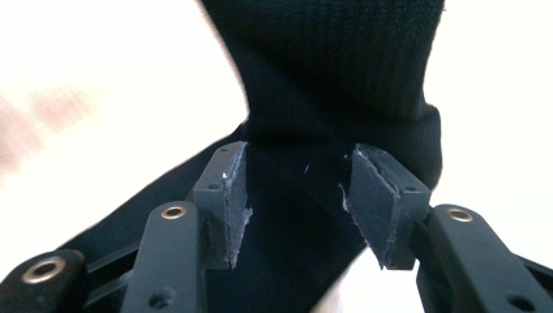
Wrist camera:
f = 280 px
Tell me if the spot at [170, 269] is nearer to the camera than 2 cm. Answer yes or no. no
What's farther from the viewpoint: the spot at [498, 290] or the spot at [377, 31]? When the spot at [498, 290] and the spot at [377, 31] are compared by camera distance, the farther is the spot at [377, 31].
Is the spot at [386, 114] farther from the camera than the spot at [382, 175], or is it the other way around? Of the spot at [386, 114] and the spot at [382, 175], the more distant from the viewpoint is the spot at [386, 114].
